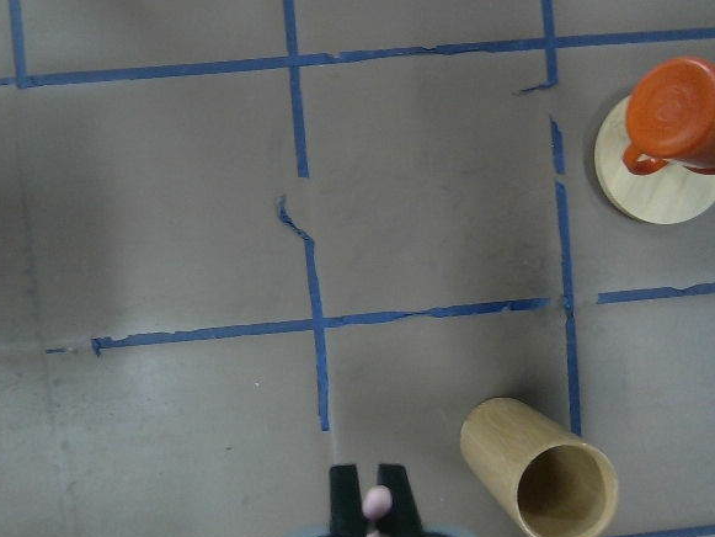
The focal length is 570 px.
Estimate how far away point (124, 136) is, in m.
0.51
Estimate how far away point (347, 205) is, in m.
0.52
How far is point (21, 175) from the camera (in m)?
0.51
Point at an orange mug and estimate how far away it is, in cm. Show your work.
Position in the image: (671, 111)
Opposite edges: (669, 60), (669, 161)
Span in the image = 161 − 60 = 101 px
Physical span ≈ 6.8 cm
Depth = focal length × physical span ÷ span in the image = 570 × 6.8 ÷ 101 = 38.4 cm
